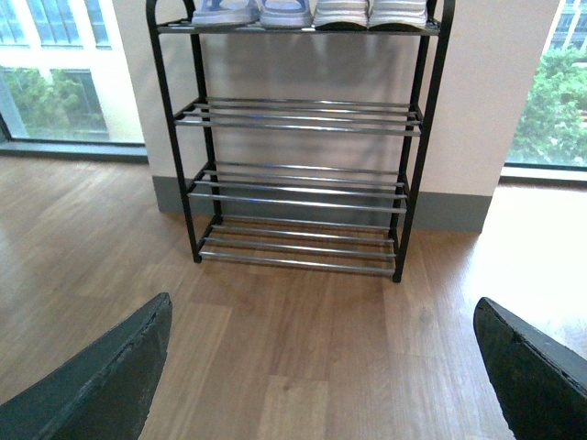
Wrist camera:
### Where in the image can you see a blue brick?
No blue brick in view.

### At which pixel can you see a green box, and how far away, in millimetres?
Not in this picture.

